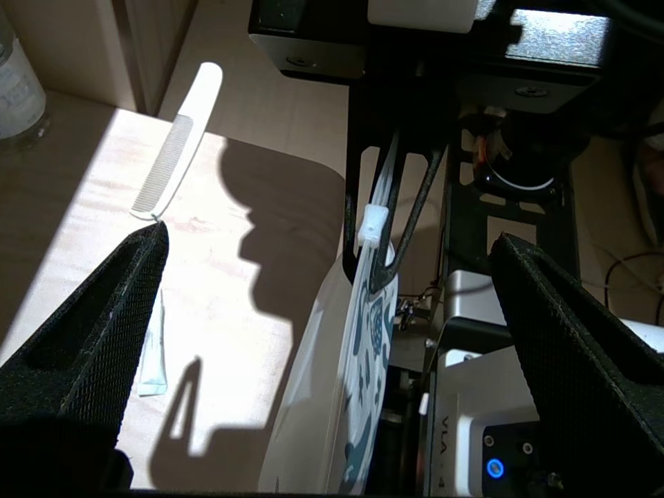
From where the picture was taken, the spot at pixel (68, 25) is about 28.8 centimetres away.
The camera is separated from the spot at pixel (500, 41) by 13.8 centimetres.
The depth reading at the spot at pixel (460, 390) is 40.4 centimetres.
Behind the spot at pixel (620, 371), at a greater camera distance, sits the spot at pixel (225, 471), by 19.5 centimetres.
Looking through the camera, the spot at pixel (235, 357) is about 30.8 centimetres away.
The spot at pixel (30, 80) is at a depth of 29.9 centimetres.
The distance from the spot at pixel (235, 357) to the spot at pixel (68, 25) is 25.2 centimetres.
